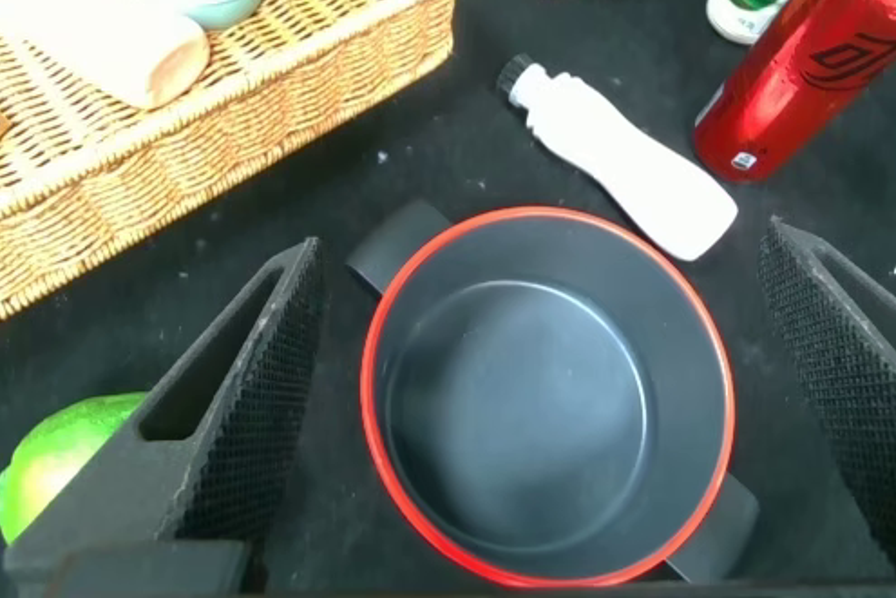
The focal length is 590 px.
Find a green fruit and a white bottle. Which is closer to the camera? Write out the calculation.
Green fruit: pixel (66, 437), depth: about 19.4 cm
White bottle: pixel (674, 200), depth: about 30.7 cm
Depths: 19.4 < 30.7
Closer to the camera: green fruit
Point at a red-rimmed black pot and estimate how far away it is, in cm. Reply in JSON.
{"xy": [549, 415], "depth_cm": 28.4}
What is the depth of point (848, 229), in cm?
36.2
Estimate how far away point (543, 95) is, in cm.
32.2
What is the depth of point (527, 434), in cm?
27.9
